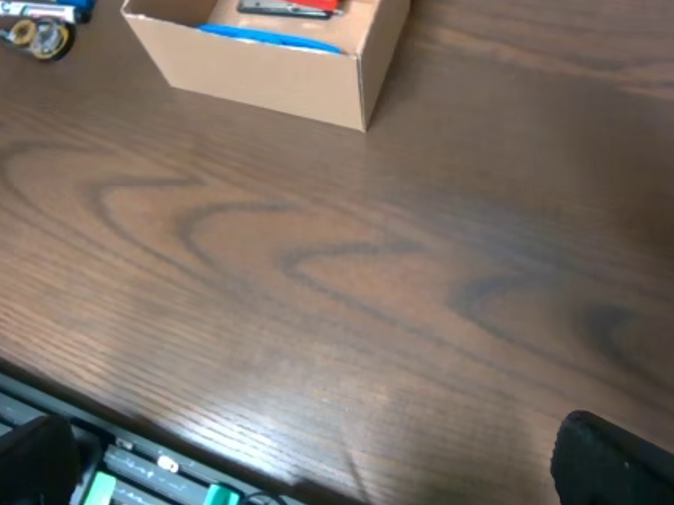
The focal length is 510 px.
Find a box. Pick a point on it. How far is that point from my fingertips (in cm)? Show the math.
Where the fingertips would meet: pixel (308, 451), depth ≈ 9.5 cm
Box: pixel (311, 85), depth ≈ 39.2 cm
Forward = object depth - fingertip depth = 39.2 - 9.5 = 29.7 cm
Right of the fingertips ≈ 0.2 cm
Down from the fingertips ≈ -17.4 cm
Distance = √(forward² + right² + down²) = √(29.7² + 0.2² + (-17.4)²) = 34.4 cm
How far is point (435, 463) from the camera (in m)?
0.355
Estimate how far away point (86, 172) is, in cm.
46.4
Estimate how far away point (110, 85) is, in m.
0.487
